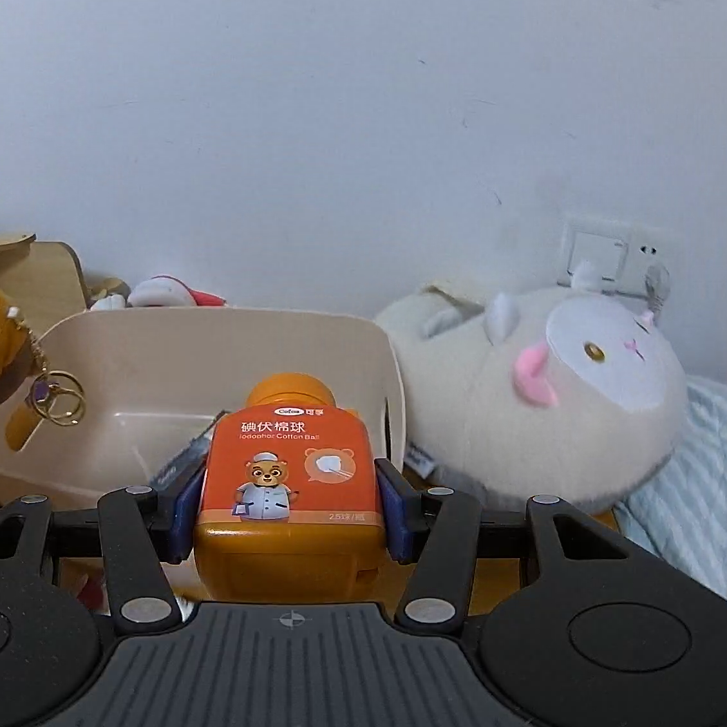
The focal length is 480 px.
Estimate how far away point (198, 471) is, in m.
0.12
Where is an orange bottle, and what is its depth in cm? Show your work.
Location: (291, 508)
Edge pixels: (203, 488), (377, 488)
Size in pixels = 377 − 203 = 174 px
Real size ≈ 4.2 cm
Distance from the camera = focal length × real size ÷ size in pixels = 480 × 4.2 ÷ 174 = 11.6 cm
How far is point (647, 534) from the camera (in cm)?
33.8
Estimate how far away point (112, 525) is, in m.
0.08
